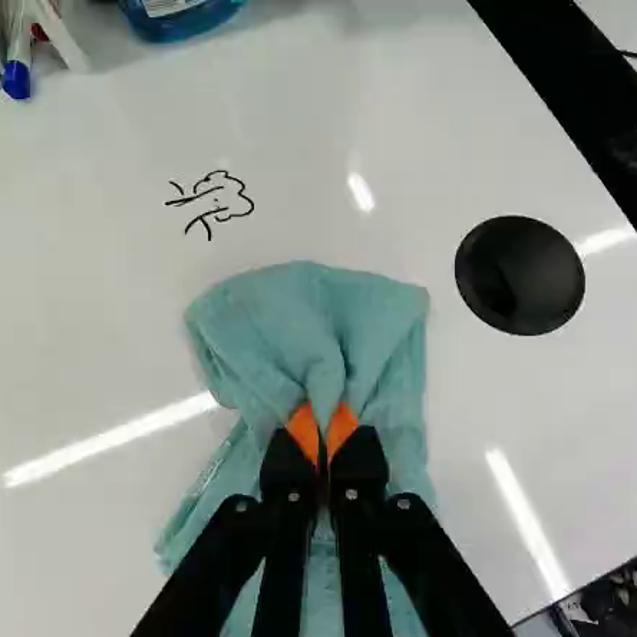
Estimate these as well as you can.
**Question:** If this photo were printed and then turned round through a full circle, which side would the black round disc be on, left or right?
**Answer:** Right.

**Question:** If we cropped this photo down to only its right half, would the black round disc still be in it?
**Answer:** Yes.

